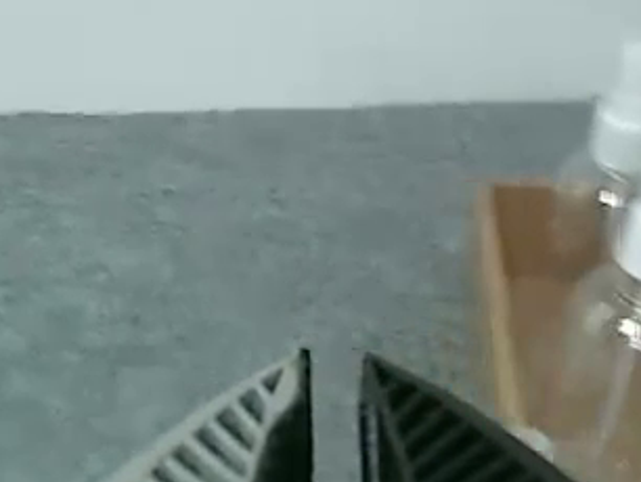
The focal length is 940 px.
I'd like the distance from the camera to the spot at pixel x=11, y=338. -> approximately 0.371 m
camera to the spot at pixel x=220, y=365 longer than camera to the spot at pixel x=114, y=120? -> no
I wonder if the spot at pixel x=621, y=334 is further away from the camera than the spot at pixel x=26, y=170. -> no
How far into the scene is the spot at pixel x=493, y=82, counting from the camera? -> approximately 0.523 m
What is the depth value of the spot at pixel x=288, y=63? -> approximately 0.510 m
